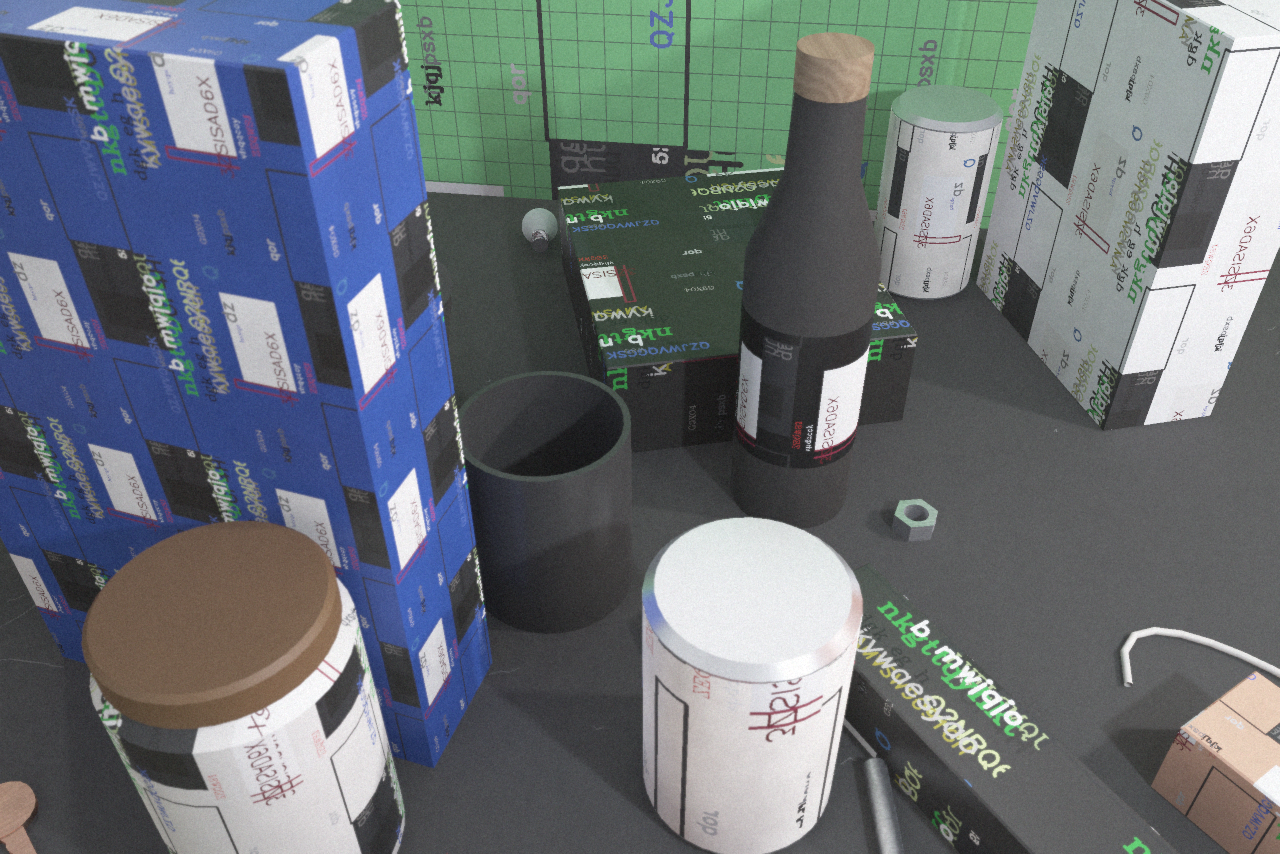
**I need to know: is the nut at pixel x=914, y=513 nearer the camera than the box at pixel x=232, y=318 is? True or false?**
False

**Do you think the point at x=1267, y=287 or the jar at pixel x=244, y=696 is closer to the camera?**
It looks like the jar at pixel x=244, y=696 is nearer.

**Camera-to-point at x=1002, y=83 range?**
Maybe 72.9cm.

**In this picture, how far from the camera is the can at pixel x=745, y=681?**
Roughly 33.8cm from the viewpoint.

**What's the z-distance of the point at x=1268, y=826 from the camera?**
Looks like 38.5cm.

